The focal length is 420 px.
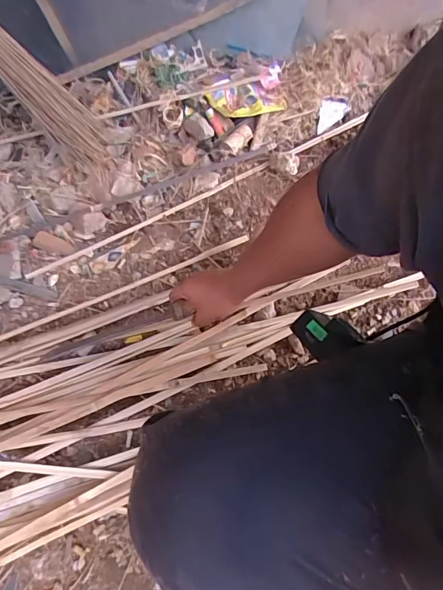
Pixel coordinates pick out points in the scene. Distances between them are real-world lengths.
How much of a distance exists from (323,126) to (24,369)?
84.9 centimetres

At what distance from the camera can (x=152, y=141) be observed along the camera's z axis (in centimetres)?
97.4

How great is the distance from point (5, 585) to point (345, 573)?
586 millimetres

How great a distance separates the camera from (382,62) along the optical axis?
1.100 metres

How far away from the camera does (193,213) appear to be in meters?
0.930

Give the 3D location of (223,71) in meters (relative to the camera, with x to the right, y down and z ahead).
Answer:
(-0.003, -0.528, 1.062)

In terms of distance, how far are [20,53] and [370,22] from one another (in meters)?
0.854

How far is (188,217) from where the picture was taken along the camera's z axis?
92.6 cm

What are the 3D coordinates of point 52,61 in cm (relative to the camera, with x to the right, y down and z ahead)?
(-39.3, -52.4, 99.3)

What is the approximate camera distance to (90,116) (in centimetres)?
97.0

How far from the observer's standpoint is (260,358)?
2.495 feet

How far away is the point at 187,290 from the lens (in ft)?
2.154

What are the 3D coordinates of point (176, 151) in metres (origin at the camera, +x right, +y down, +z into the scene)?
(-0.109, -0.314, 0.977)

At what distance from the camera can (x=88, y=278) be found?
0.860 m

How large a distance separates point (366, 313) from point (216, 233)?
0.345m

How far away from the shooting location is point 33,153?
95.8 centimetres

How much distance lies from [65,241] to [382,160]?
0.718 m
